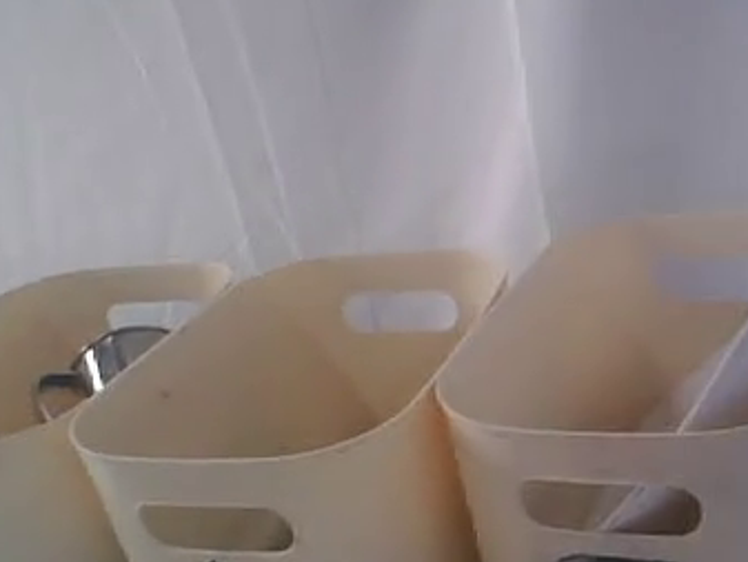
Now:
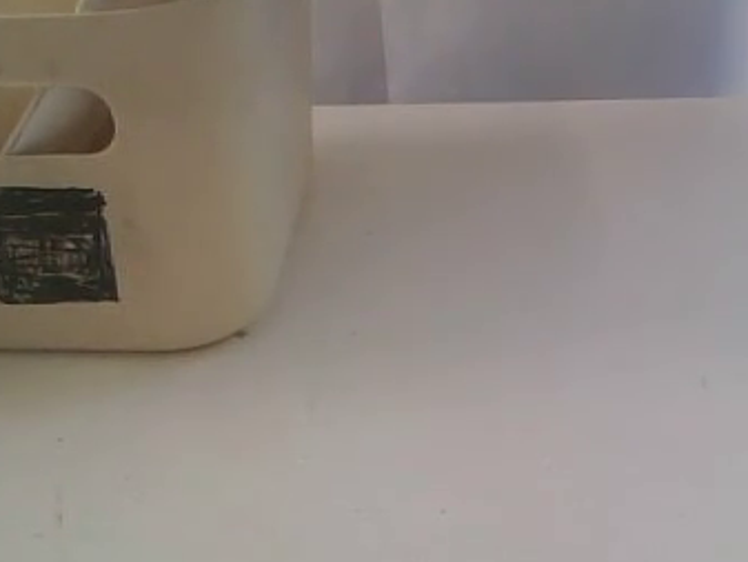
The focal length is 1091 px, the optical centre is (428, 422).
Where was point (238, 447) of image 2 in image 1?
out of view
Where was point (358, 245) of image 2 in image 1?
out of view
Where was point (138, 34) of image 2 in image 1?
[737, 455]
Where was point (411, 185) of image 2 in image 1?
out of view
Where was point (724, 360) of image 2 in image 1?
out of view
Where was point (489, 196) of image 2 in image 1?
out of view
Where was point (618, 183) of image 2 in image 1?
out of view
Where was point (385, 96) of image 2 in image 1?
out of view
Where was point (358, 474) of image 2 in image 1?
out of view
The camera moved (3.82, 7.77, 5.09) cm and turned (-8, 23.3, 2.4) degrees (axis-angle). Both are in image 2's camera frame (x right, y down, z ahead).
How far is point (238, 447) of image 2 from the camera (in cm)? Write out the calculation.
In image 1: out of view, so can't triangulate
Depth ≈ 42.2 cm
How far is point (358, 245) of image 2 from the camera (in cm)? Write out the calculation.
In image 1: out of view, so can't triangulate
Depth ≈ 55.6 cm
